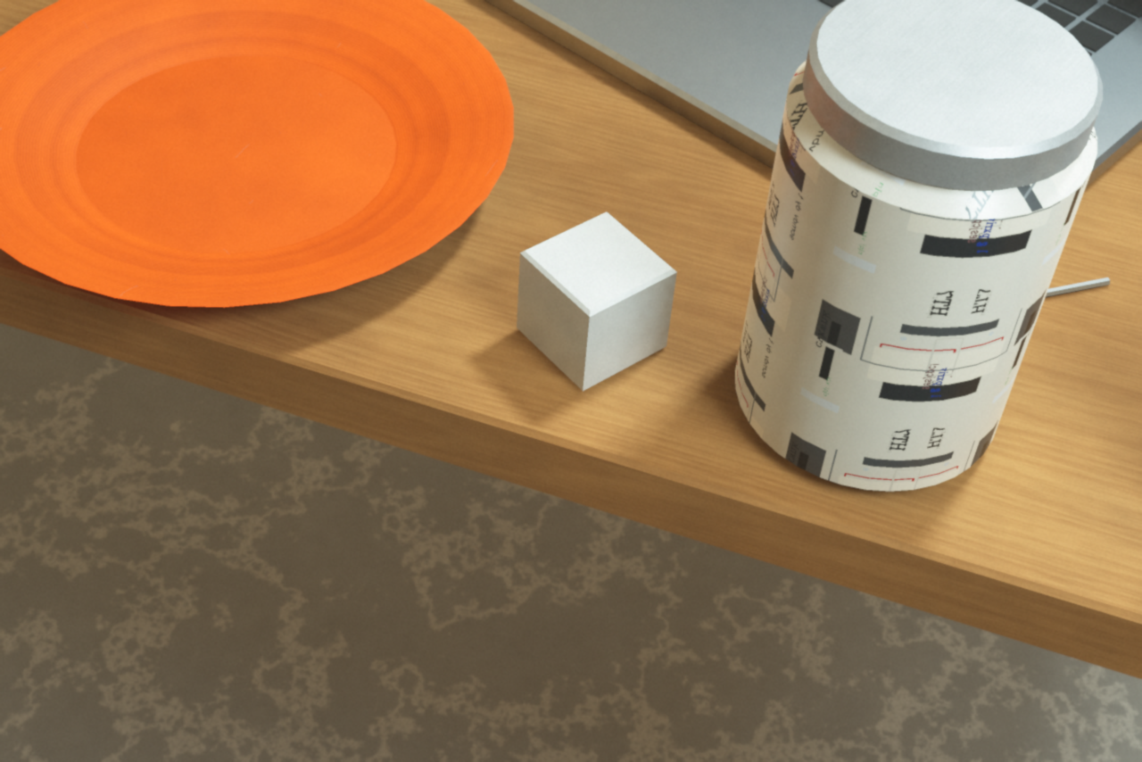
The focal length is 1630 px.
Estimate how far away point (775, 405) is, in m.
0.521
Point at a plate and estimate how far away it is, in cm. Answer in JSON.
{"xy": [241, 144], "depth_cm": 62.9}
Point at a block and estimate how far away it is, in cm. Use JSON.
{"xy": [594, 300], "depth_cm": 53.1}
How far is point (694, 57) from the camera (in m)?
0.673
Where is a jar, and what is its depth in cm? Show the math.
Pixel: (912, 234)
Opposite edges: (765, 212), (1056, 266)
Apparent size = sqrt((1056 - 765)^2 + (266 - 212)^2) = 296 px
Real size ≈ 8.6 cm
Distance from the camera = focal length * real size / apparent size = 1630 * 8.6 / 296 = 47.4 cm
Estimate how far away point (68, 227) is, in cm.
58.1
